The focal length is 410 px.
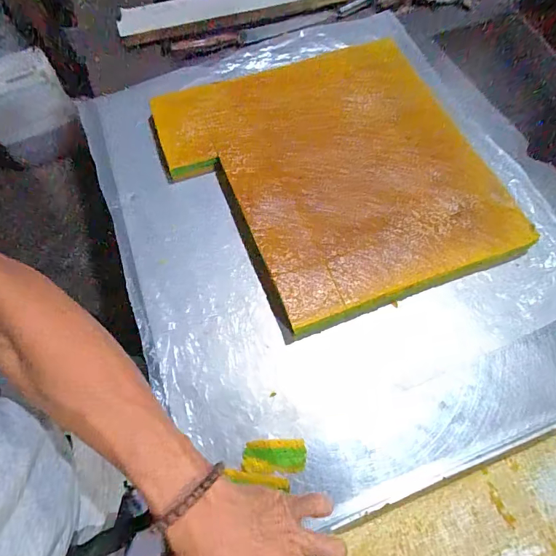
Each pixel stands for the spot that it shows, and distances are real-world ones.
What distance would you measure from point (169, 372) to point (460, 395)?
35.8 cm

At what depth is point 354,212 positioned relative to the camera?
0.569 m

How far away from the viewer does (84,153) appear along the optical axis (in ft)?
1.902

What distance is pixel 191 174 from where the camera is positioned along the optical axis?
0.616 metres

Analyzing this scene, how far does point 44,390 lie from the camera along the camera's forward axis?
0.287 metres

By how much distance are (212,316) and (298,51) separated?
534 millimetres

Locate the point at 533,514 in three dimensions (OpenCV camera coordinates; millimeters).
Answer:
(278, 258, 441)

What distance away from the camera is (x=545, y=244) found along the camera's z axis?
0.580m

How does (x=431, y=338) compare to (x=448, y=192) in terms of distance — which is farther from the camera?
(x=448, y=192)

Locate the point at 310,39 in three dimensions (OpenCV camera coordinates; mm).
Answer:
(58, -430, 731)

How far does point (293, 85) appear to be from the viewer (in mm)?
632

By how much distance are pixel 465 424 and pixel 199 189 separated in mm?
477

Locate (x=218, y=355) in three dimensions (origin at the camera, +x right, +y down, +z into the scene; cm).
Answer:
(-7.5, 9.7, 51.0)

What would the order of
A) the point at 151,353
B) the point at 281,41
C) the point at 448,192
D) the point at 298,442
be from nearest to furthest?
the point at 298,442 → the point at 151,353 → the point at 448,192 → the point at 281,41

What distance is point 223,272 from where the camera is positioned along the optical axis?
558 mm

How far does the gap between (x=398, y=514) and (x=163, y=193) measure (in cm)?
52.3

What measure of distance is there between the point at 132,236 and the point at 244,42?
44.3 centimetres

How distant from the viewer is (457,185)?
59.5 centimetres

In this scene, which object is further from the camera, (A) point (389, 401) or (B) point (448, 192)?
(B) point (448, 192)

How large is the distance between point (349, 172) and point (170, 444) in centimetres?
44.9

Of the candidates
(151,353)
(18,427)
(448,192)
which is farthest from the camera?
(448,192)

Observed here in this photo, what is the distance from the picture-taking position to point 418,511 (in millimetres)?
440

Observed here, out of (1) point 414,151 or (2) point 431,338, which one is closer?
(2) point 431,338
